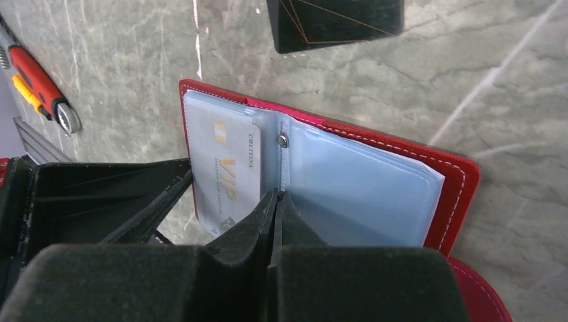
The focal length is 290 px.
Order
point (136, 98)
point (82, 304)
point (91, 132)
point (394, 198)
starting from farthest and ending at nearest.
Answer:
point (91, 132) > point (136, 98) > point (394, 198) > point (82, 304)

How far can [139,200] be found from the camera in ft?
0.535

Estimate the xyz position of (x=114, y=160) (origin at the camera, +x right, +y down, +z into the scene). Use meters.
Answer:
(-0.178, 0.001, 0.294)

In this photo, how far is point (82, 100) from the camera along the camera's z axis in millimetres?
292

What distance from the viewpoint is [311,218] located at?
0.137 metres

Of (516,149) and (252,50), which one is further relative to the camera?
(252,50)

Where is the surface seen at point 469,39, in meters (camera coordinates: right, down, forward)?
(0.053, -0.035, 0.084)

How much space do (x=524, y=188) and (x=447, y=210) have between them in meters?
0.023

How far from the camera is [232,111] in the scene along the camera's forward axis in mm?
139

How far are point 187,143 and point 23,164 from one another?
0.269ft

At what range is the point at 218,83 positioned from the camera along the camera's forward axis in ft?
0.516

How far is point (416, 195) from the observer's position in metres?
0.101

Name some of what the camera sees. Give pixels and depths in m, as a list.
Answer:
- small metal rivet [284,141]: 0.134 m

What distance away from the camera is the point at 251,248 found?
7.3 cm

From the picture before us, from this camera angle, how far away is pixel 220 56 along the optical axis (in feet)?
0.490

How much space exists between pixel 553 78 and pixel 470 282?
0.236 ft

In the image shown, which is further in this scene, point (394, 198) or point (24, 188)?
point (24, 188)
